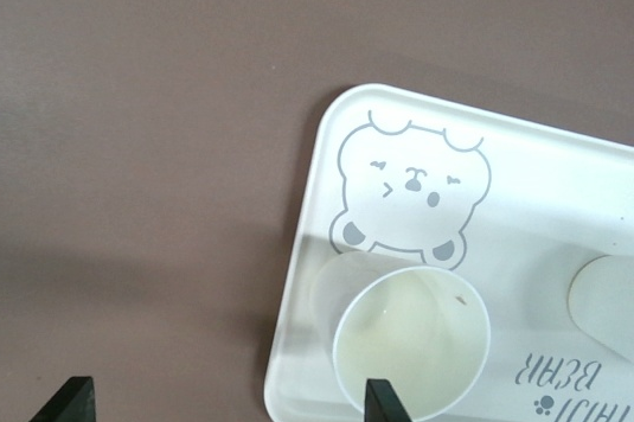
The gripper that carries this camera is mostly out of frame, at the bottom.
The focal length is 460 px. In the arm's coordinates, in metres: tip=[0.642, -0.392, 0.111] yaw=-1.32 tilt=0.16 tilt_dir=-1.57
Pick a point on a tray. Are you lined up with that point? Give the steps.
Tray: pixel (508, 202)
Going straight down, the gripper lands at: (212, 308)
Gap right in the picture ≈ 0.193 m
Gap up in the picture ≈ 0.061 m
Picture right, in the arm's axes = (cos(yaw), sin(yaw)) = (cos(-1.32), sin(-1.32)) = (0.248, -0.969)
Picture up, in the arm's axes = (-sin(yaw), cos(yaw)) = (0.969, 0.248)
Move = gap right × picture right + gap up × picture up = 0.193 × (0.248, -0.969) + 0.061 × (0.969, 0.248) = (0.107, -0.172) m
Goal = tip + move = (0.642, -0.392) + (0.107, -0.172) = (0.749, -0.564) m
Distance to move = √(0.107² + (-0.172)²) = 0.203 m
Lined up (within 0.02 m)? 0.203 ≥ 0.02, so no
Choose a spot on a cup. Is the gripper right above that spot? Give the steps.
Cup: pixel (601, 293)
Going straight down, the gripper lands at: (212, 308)
Gap right in the picture ≈ 0.252 m
Gap up in the picture ≈ 0.000 m
Picture right, in the arm's axes = (cos(yaw), sin(yaw)) = (cos(-1.32), sin(-1.32)) = (0.248, -0.969)
Picture up, in the arm's axes = (-sin(yaw), cos(yaw)) = (0.969, 0.248)
Move = gap right × picture right + gap up × picture up = 0.252 × (0.248, -0.969) + 0.000 × (0.969, 0.248) = (0.062, -0.244) m
Goal = tip + move = (0.642, -0.392) + (0.062, -0.244) = (0.704, -0.636) m
Distance to move = √(0.062² + (-0.244)²) = 0.252 m
Lined up (within 0.02 m)? 0.252 ≥ 0.02, so no
